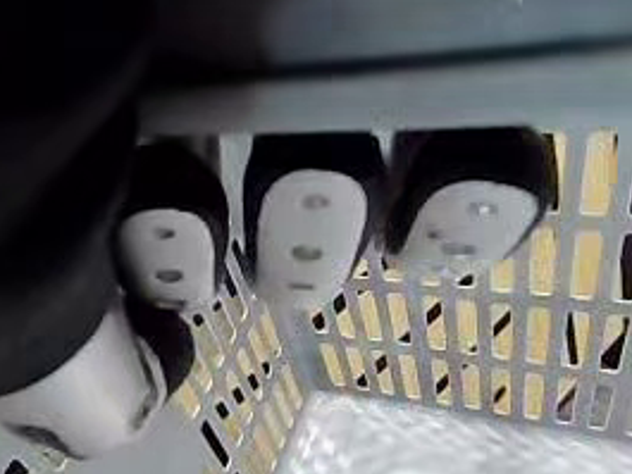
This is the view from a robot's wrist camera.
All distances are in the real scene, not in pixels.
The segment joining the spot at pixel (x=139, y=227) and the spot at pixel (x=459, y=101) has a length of 0.04 m.
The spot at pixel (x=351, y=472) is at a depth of 0.34 m.
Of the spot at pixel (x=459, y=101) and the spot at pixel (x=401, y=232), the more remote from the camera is the spot at pixel (x=401, y=232).
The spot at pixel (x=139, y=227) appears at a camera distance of 0.09 m.
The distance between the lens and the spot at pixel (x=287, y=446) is 0.34 m.
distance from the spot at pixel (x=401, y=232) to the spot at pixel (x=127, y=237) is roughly 0.04 m
